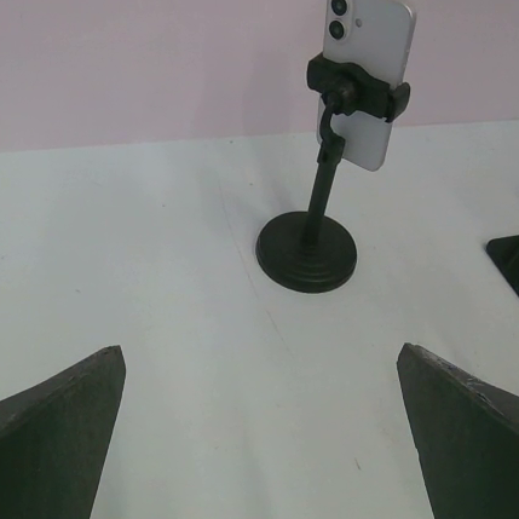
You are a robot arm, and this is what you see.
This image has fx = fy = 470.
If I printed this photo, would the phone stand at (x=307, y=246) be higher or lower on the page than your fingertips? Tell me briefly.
In the photo, the phone stand at (x=307, y=246) appears higher than the fingertips.

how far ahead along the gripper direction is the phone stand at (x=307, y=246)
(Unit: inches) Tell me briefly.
Approx. 11.1 in.

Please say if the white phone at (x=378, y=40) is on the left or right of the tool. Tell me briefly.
Going by the photo, right.

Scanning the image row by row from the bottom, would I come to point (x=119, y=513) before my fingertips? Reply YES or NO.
YES.

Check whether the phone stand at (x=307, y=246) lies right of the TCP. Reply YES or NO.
YES

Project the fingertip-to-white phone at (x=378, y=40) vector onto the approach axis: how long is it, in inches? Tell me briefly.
11.0 in forward.

